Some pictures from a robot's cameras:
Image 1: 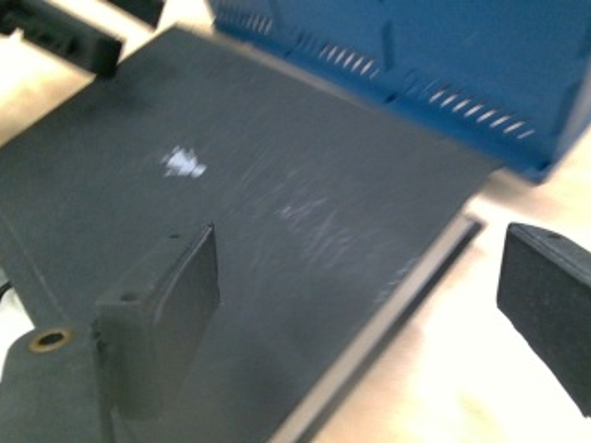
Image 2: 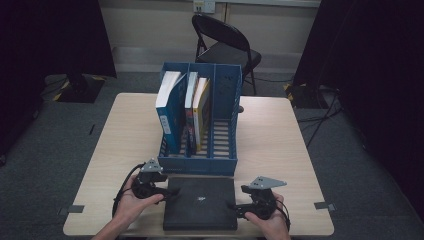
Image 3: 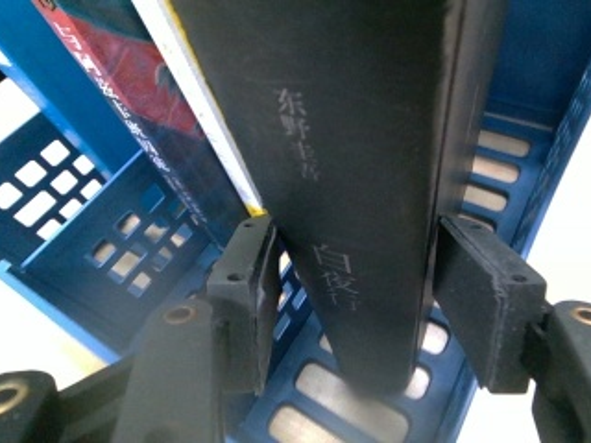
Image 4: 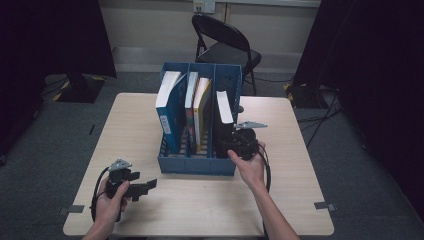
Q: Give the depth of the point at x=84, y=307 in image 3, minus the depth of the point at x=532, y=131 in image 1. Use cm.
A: 4.2 cm
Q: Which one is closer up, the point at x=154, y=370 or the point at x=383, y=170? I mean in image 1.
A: the point at x=154, y=370
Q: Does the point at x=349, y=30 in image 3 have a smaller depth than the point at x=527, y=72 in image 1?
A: yes
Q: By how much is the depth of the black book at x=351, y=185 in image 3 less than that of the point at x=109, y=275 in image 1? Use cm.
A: 8.8 cm
